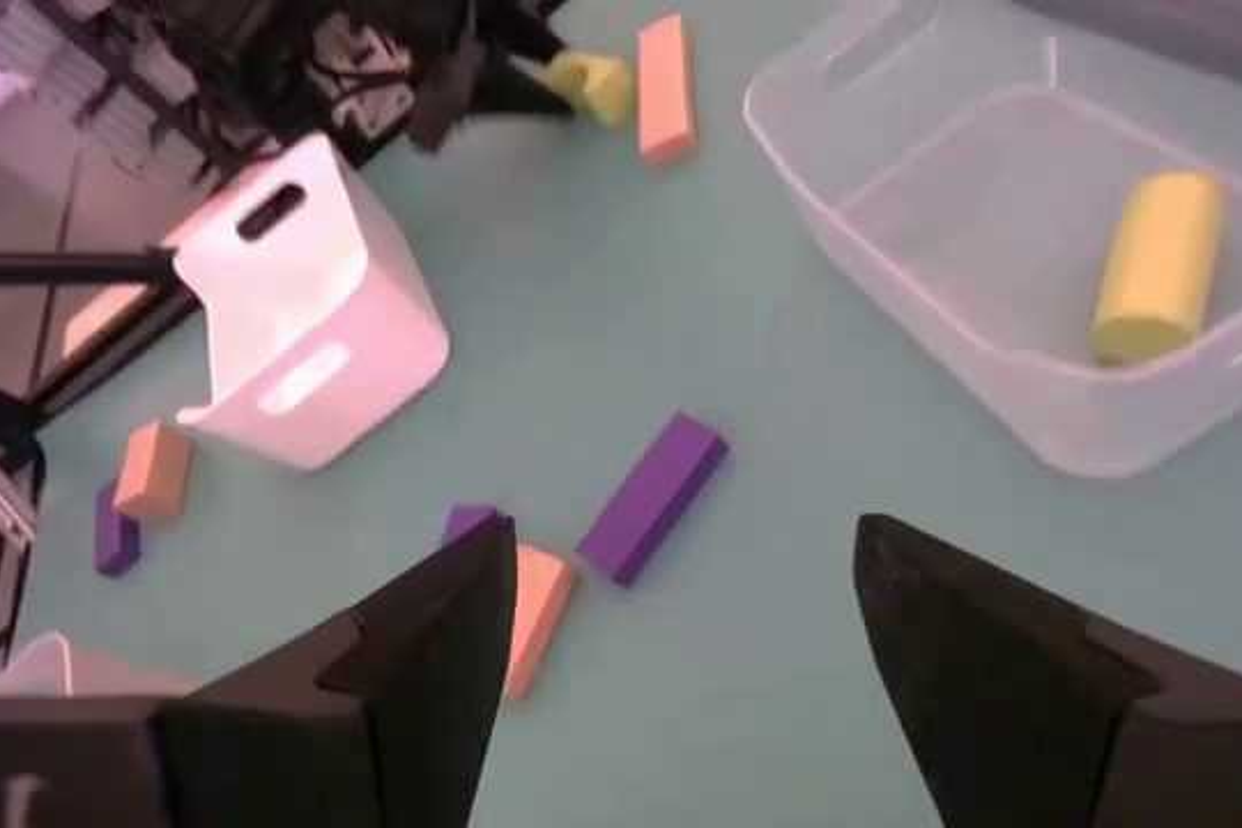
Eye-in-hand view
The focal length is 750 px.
After turning the printed photo 180 degrees, which side of the purple bar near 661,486 is the yellow cylinder block near 1167,240 on, left or right?
A: left
B: right
Answer: A
Sliding a ruler held flat across the picture from its bottom edge upward, which of the orange block near 543,573 or the yellow cylinder block near 1167,240 does the ruler reach first?
A: the yellow cylinder block
B: the orange block
Answer: B
In top-left-origin pixel coordinates, would checking whether the y of the yellow cylinder block near 1167,240 is below the y of the purple bar numerically return true?
A: no
B: yes
Answer: B
If the image were flipped so that up becomes down, which side of the yellow cylinder block near 1167,240 would the purple bar be on, right or left?
A: right
B: left
Answer: B
